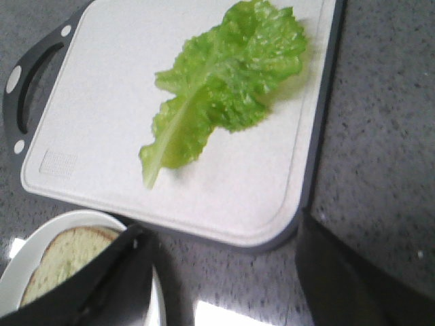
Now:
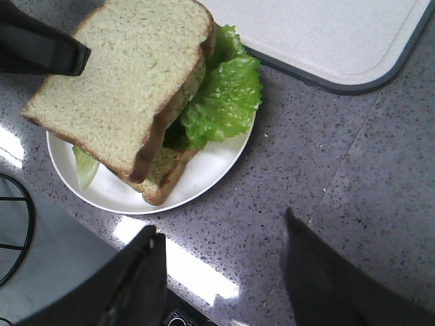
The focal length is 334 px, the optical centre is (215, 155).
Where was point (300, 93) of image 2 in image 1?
[214, 261]
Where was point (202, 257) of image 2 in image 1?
out of view
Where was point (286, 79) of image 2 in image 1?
[196, 246]
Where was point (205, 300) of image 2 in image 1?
out of view
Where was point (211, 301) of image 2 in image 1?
out of view
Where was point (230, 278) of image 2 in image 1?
out of view
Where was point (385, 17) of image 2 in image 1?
[274, 141]
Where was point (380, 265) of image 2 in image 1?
out of view
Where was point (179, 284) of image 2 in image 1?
out of view
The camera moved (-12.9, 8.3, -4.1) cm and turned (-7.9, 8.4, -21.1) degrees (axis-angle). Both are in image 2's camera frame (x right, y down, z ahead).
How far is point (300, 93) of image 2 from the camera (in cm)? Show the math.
Same point in image 1: (214, 261)
Lens distortion: small
Corrected for the turn = (214, 261) rotated by (7.9, -8.4, 21.1) degrees = (137, 198)
Shift in x = 137 - 300 = -163 px
Pixels from centre = 137 - 215 = -78 px
Depth = (focal length * move right - pixels from centre * move ahead) / shift = (334 * (-12.9) - (-78) * (-4.1)) / (-163) = (-4308.6 - 319.8) / (-163) = -4628.4 / (-163) = 28.4 cm
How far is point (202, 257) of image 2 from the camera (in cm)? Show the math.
Same point in image 1: out of view, so can't triangulate
Depth ~ 25.4 cm
